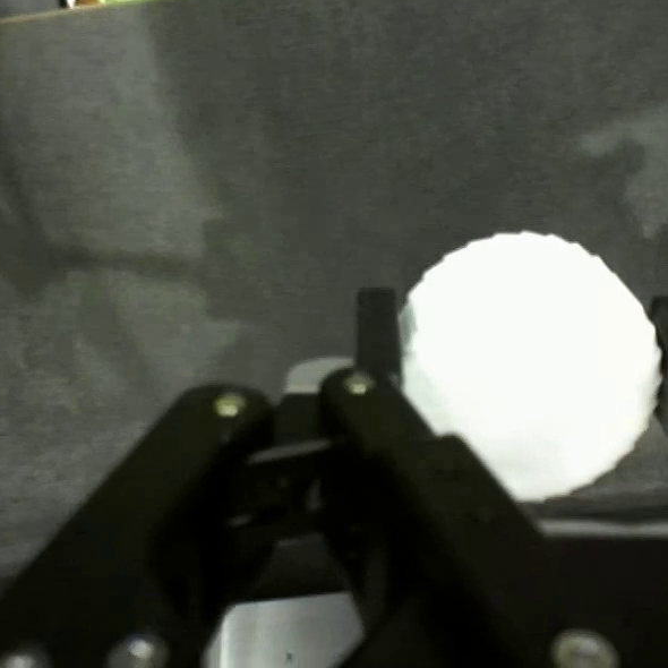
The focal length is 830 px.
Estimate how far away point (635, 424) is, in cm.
15.8
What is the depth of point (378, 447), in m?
0.102
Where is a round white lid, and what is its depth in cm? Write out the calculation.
Location: (533, 369)
Opposite edges: (441, 258), (620, 462)
Size in pixels = sqrt((620 - 441)**2 + (462 - 258)**2) = 271 px
Physical size ~ 5.1 cm
Depth = focal length * physical size / size in pixels = 830 * 5.1 / 271 = 15.6 cm
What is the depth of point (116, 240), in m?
0.215
